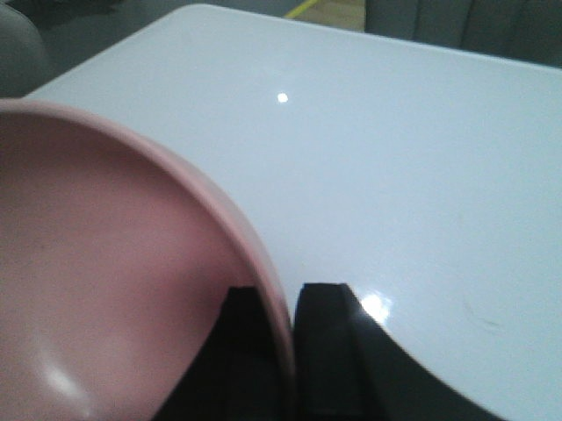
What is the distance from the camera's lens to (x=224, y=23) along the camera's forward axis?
74.8 cm

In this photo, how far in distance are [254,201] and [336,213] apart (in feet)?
0.284

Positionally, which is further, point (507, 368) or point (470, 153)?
point (470, 153)

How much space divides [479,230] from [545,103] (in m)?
0.221

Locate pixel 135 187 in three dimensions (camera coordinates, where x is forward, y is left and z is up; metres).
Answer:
(0.145, 0.048, 0.004)

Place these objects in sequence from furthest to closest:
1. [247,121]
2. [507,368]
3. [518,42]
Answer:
[518,42] > [247,121] > [507,368]

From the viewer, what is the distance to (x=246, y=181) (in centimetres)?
46.8

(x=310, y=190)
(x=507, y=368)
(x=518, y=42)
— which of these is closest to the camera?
(x=507, y=368)

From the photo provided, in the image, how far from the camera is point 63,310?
159 millimetres

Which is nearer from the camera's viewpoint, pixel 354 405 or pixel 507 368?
pixel 354 405

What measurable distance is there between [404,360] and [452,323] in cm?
28.4

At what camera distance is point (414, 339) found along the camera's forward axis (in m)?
0.326

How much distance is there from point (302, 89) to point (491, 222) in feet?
0.975

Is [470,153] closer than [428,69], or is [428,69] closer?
[470,153]

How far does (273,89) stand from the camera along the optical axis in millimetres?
588

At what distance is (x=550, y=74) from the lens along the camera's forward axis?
21.34 inches

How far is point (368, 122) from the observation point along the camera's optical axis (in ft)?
1.691

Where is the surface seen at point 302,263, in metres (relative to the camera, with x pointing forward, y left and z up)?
(0.383, -0.021, -0.056)

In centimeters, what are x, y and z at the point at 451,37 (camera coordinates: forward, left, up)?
(104.9, -41.7, 39.3)

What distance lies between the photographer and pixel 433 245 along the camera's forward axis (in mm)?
384

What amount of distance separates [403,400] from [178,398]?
3.9cm

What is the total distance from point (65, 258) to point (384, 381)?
0.127 meters

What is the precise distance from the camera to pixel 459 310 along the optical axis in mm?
339
